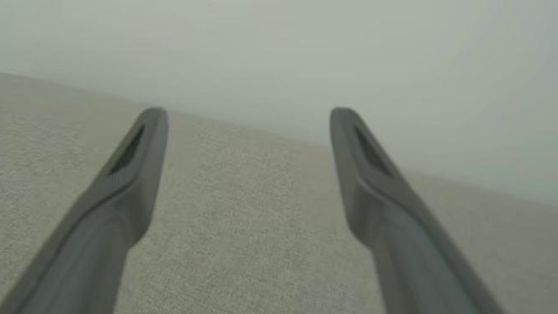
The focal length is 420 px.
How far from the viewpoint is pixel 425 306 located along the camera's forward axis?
6.7 cm

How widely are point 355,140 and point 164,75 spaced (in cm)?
63.4

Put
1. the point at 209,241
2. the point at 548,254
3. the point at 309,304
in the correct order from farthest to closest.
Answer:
the point at 548,254
the point at 209,241
the point at 309,304

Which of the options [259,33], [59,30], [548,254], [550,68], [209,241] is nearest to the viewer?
[209,241]

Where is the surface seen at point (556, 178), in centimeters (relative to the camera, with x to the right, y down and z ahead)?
(36.1, 2.7, 56.6)

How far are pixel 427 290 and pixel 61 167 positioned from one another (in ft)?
1.296

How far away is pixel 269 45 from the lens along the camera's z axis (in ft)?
1.937

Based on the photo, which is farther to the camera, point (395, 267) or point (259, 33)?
point (259, 33)

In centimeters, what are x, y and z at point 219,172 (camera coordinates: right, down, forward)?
(-5.9, 1.4, 40.5)

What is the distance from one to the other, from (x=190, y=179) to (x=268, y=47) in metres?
0.280

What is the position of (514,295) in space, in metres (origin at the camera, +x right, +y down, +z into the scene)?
(0.168, 0.098, 0.321)

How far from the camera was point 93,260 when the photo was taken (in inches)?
2.71

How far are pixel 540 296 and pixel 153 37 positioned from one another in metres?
0.589

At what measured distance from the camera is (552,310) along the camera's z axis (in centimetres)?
31.4

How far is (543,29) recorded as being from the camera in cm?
48.1

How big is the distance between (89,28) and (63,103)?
0.782ft

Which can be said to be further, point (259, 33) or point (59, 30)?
point (59, 30)

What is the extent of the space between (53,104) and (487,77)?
55.6 centimetres

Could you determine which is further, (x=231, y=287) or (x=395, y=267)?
(x=231, y=287)

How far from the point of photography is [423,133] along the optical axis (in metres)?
0.590

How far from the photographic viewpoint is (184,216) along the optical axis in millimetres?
348

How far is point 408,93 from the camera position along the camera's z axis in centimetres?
56.6

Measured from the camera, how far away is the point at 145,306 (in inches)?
10.95
